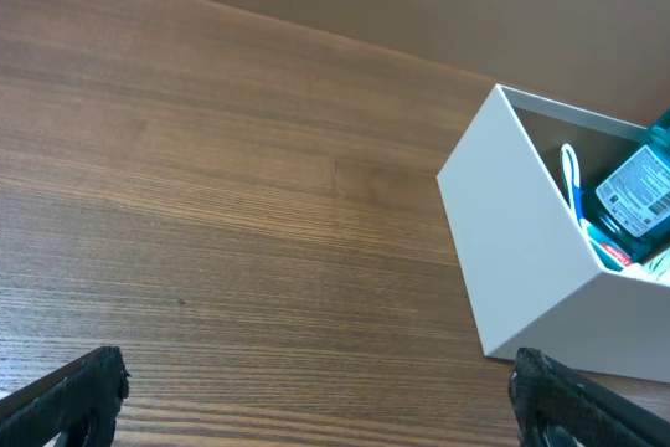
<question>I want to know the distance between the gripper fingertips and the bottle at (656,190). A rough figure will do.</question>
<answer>36 centimeters</answer>
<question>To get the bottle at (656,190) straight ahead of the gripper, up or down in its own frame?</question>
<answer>down</answer>
